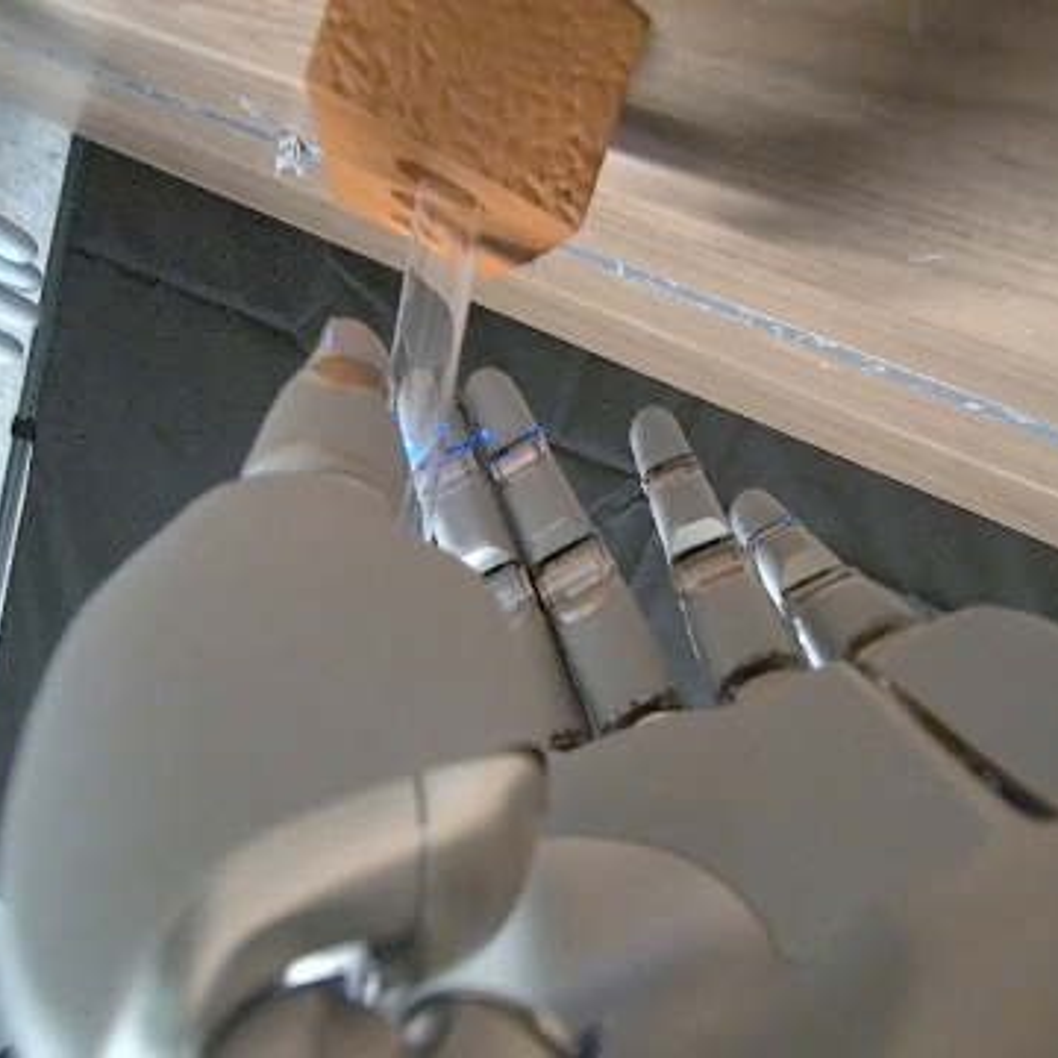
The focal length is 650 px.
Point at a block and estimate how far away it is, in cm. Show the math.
Pixel: (471, 107)
Edges: (321, 139), (609, 139)
Span in the image = 609 − 321 = 288 px
Real span ≈ 5.6 cm
Depth = focal length × real span ÷ span in the image = 650 × 5.6 ÷ 288 = 12.6 cm
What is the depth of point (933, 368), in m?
0.233
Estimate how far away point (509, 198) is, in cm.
12.3
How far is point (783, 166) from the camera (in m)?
0.151
